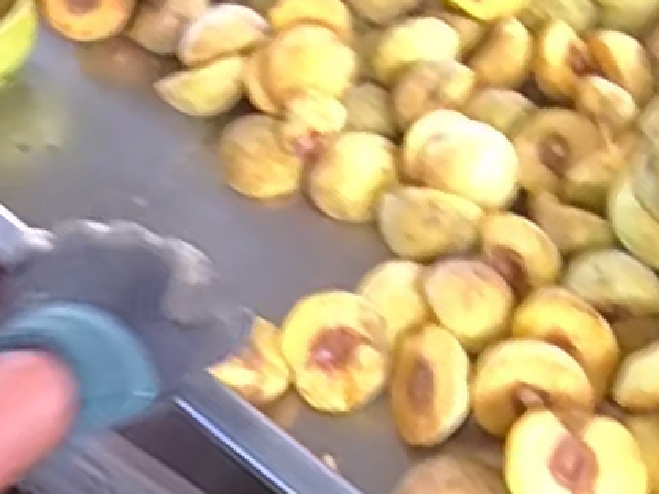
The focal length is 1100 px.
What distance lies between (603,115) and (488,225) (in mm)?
107

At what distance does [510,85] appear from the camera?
0.719 metres

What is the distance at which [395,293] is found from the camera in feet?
2.028

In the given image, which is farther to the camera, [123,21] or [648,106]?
[123,21]

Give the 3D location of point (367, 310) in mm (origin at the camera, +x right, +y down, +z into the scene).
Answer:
(21, 34, 598)

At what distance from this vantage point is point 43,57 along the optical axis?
80.7 centimetres

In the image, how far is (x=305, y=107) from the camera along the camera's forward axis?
0.703 metres

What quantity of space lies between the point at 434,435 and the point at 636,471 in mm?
111

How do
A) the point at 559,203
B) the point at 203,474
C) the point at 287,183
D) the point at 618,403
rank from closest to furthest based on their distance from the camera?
the point at 618,403, the point at 559,203, the point at 287,183, the point at 203,474

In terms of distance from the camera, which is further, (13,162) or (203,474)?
(203,474)

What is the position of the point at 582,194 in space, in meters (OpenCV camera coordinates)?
(0.147, -0.030, 0.630)

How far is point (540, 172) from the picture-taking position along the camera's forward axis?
0.666m

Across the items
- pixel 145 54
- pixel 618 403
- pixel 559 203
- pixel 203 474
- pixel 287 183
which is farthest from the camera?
pixel 203 474

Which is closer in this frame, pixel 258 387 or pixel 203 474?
pixel 258 387

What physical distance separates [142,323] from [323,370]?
0.450 feet

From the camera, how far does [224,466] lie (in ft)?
3.443

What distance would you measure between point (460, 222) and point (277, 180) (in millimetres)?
135

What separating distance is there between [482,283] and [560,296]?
4.5cm

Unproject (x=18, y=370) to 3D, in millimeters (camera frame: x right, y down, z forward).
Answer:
(-123, 49, 452)

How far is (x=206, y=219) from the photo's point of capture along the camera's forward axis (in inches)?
28.19

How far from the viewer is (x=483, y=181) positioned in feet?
2.155

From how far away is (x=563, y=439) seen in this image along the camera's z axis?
1.717ft

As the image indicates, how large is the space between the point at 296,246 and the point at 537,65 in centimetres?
19.8
